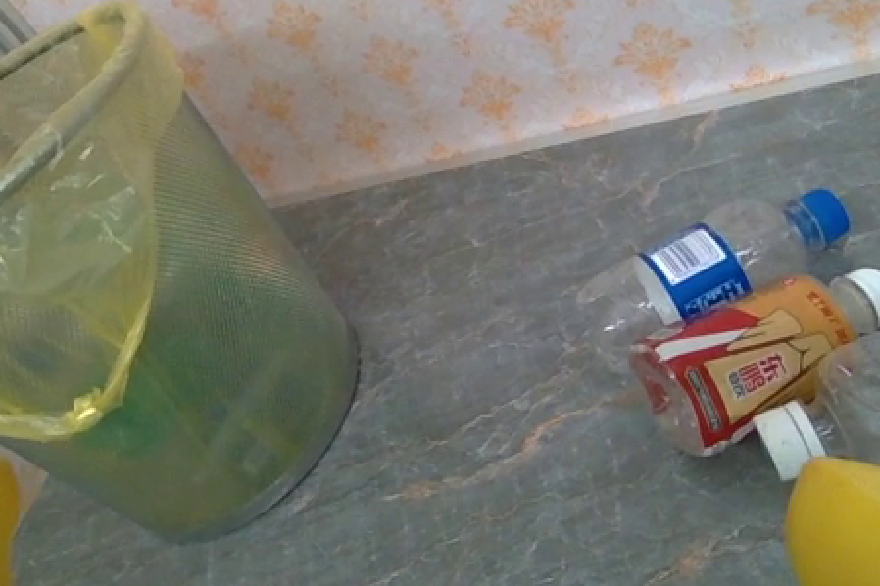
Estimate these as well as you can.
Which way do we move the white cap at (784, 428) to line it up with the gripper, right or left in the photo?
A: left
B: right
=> A
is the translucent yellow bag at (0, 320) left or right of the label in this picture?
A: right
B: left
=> B
